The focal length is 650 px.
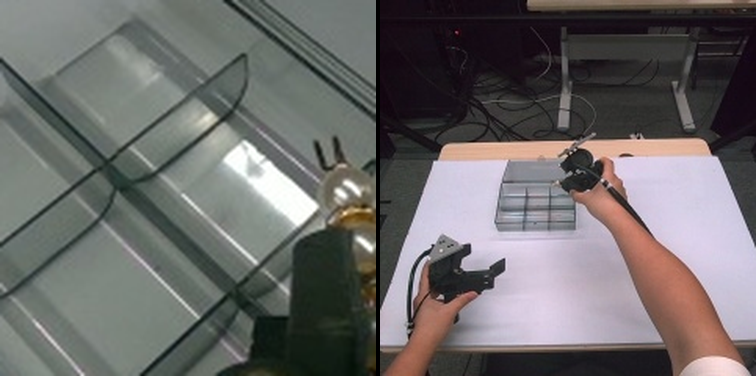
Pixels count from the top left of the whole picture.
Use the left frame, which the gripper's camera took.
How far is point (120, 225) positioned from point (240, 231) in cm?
4.0

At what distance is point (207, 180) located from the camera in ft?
0.743

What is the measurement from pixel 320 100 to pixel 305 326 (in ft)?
0.557

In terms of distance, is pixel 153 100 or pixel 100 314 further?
pixel 153 100

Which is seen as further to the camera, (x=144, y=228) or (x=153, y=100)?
(x=153, y=100)

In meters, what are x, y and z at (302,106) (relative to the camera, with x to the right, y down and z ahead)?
(0.042, -0.030, 0.234)

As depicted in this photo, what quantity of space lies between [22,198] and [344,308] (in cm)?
17.5

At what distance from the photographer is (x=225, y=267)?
0.211m

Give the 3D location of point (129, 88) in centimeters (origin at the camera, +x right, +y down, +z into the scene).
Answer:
(-2.0, -3.6, 25.2)

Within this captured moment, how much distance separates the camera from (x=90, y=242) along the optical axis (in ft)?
0.734

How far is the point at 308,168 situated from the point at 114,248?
71 mm

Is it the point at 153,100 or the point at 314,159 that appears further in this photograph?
the point at 153,100

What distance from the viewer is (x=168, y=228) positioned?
22.1 cm

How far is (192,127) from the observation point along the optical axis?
0.773ft

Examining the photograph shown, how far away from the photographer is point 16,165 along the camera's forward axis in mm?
242

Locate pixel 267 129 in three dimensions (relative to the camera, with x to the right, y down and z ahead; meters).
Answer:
(0.029, -0.021, 0.233)

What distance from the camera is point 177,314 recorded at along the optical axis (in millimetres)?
207

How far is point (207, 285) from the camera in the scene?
21.0cm

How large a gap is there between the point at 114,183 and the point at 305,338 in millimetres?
160

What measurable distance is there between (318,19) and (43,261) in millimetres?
137

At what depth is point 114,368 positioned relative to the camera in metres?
0.203
